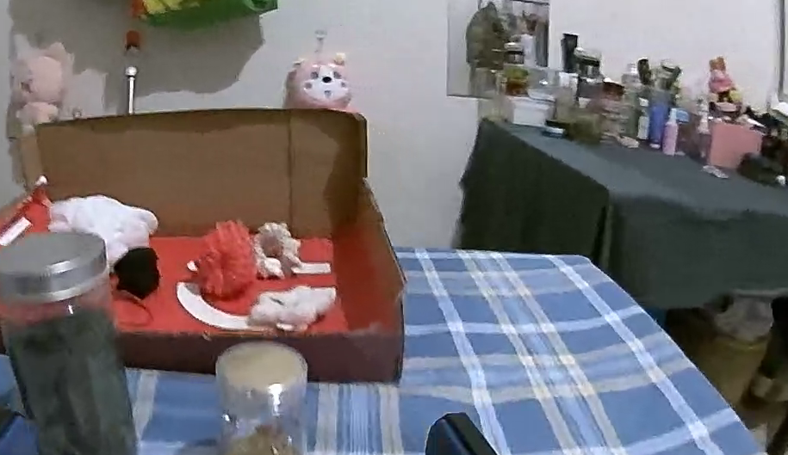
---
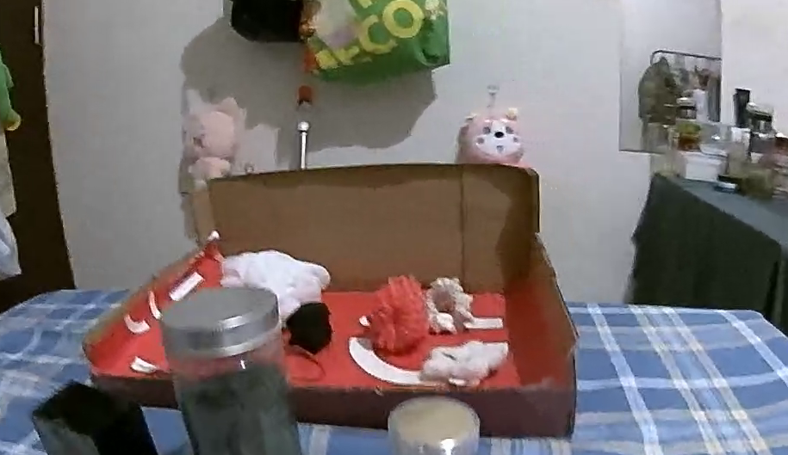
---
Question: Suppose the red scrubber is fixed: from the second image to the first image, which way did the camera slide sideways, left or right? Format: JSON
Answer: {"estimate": "right"}

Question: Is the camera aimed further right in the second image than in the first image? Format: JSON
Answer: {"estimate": "no"}

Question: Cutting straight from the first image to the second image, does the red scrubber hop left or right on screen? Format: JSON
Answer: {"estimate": "right"}

